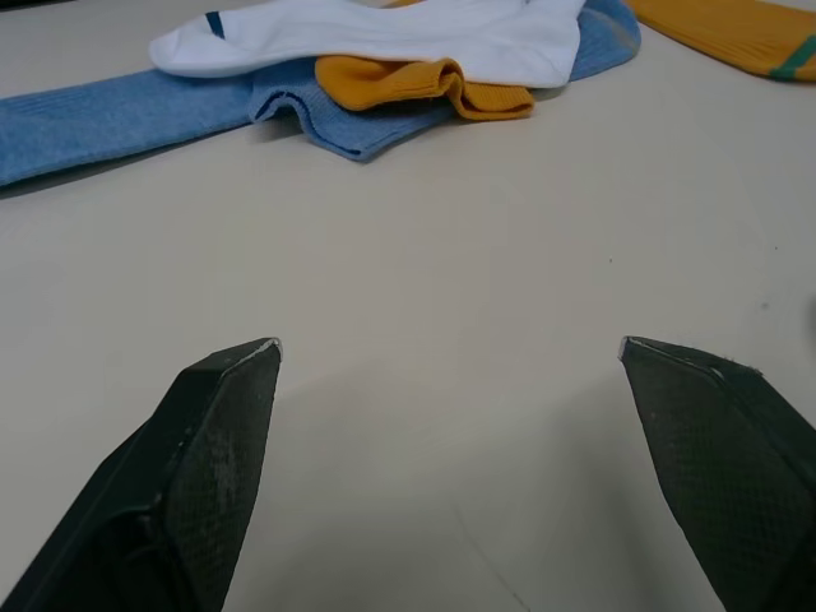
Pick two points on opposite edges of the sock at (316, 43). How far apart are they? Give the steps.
Actual size ≈ 21.8 cm
Edges: (151, 43), (578, 43)
Apparent size = 578 − 151 = 427 px
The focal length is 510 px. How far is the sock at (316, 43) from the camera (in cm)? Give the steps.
Distance from the camera = focal length × actual size ÷ apparent size = 510 × 21.8 ÷ 427 = 26.0 cm
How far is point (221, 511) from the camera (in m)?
0.07
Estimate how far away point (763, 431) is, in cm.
6.2
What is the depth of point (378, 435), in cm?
11.8
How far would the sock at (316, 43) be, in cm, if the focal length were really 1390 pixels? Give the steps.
Distance from the camera = focal length × actual size ÷ apparent size = 1390 × 21.8 ÷ 427 = 71.0 cm
